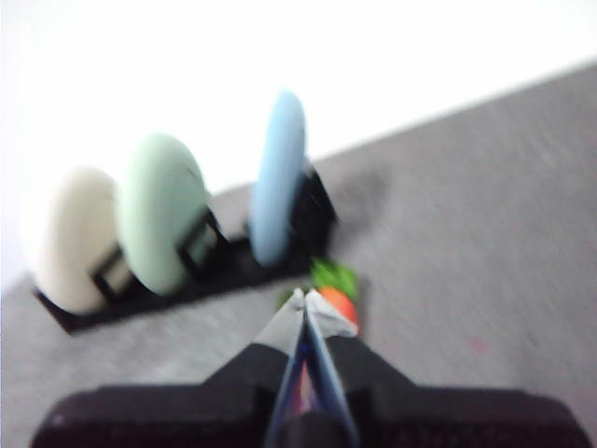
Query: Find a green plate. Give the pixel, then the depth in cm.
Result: x=160, y=213, 44.7 cm
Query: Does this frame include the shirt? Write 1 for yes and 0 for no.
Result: 0
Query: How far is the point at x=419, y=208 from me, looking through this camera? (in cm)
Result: 50.5 cm
